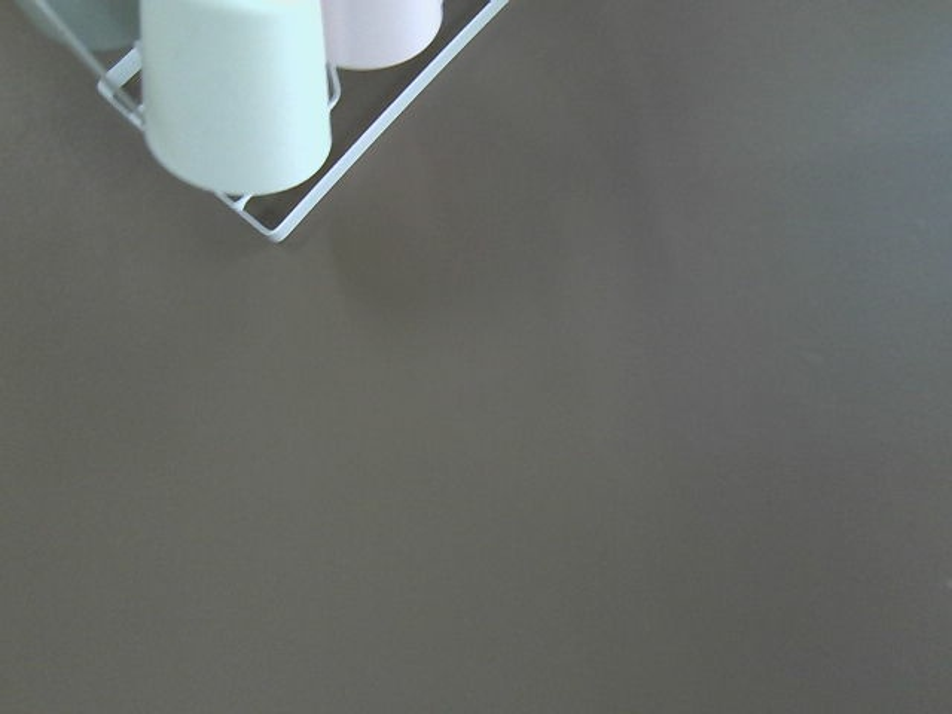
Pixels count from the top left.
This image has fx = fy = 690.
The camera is 0.376 meters above the table.
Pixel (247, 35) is 0.188 meters above the table.
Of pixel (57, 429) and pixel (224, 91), pixel (224, 91) is higher.
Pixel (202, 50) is 0.184 meters above the table.
